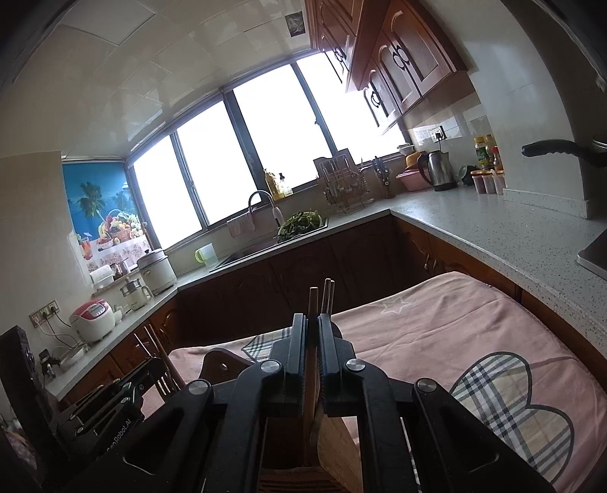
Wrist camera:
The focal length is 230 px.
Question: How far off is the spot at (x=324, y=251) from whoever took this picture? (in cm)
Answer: 125.1 cm

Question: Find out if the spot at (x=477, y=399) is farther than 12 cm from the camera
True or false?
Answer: True

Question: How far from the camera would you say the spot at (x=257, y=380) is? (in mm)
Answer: 70 mm

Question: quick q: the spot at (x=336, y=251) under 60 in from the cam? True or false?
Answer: True

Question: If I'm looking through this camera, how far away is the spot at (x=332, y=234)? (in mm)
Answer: 1217 mm

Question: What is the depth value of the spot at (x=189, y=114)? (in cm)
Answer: 170.4 cm

